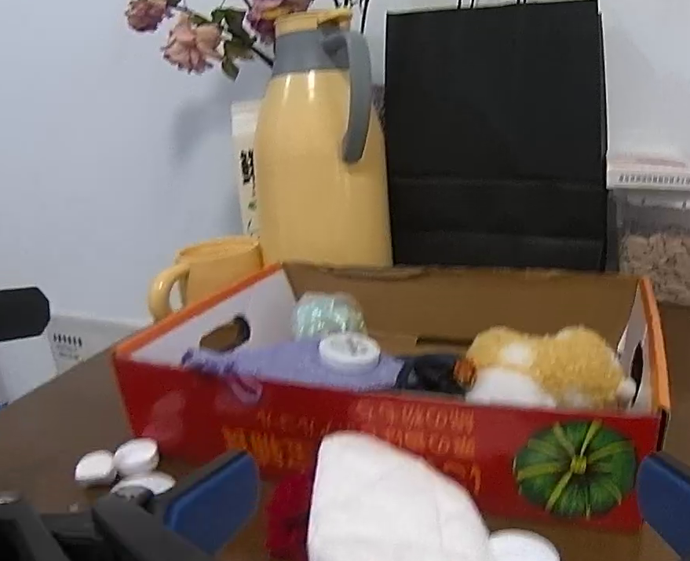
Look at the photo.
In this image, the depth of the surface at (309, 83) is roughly 55.7 cm.
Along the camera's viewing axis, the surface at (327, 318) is 45.7 cm out.
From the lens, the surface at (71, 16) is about 103.6 cm away.
